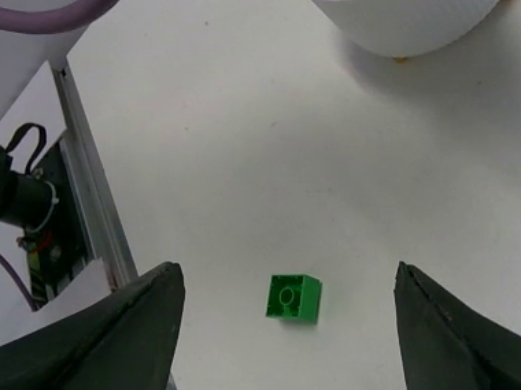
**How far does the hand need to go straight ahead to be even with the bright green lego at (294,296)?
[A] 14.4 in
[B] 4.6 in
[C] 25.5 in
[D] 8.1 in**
B

